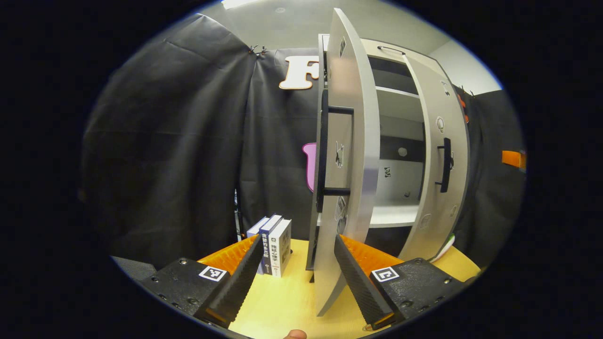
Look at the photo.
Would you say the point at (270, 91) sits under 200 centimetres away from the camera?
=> Yes
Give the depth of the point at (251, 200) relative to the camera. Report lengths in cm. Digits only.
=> 72.8
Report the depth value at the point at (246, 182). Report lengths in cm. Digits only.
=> 71.2
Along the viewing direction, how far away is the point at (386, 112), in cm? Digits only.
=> 50.1
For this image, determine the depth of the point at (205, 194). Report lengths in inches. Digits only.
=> 19.8
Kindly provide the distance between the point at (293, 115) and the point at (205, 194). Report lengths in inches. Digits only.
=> 23.1
